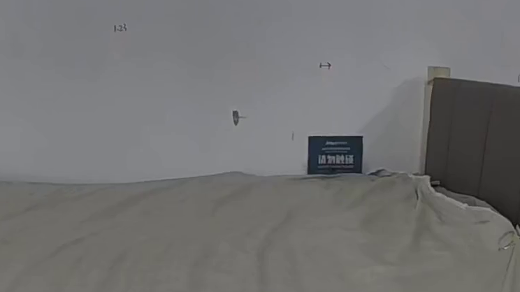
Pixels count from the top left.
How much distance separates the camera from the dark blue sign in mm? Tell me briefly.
1201 millimeters from the camera.
